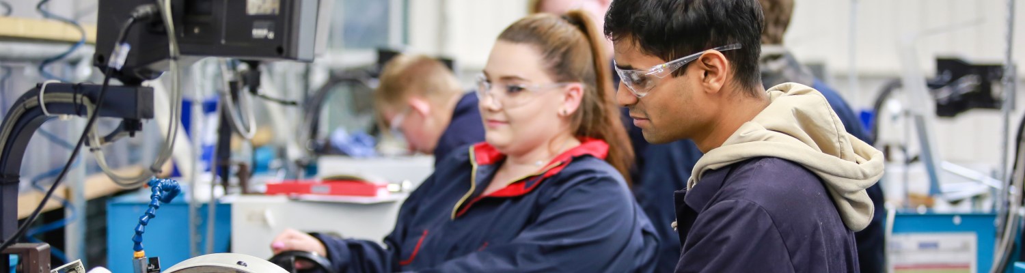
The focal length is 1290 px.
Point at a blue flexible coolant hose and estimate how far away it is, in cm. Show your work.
Pixel: (155, 200)
Edges: (133, 250), (168, 179)
Size in the image = sqrt((168 - 133)^2 + (250 - 179)^2) = 79 px
True size ≈ 13.5 cm
Depth = focal length * true size / size in the image = 1290 * 13.5 / 79 = 220.4 cm
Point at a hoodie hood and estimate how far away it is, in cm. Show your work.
Pixel: (808, 148)
Edges: (744, 124), (879, 177)
Size in the image = sqrt((879 - 744)^2 + (177 - 124)^2) = 145 px
True size ≈ 23.7 cm
Depth = focal length * true size / size in the image = 1290 * 23.7 / 145 = 210.8 cm
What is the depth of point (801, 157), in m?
2.058
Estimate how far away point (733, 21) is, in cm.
211.9
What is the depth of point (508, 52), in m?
2.999
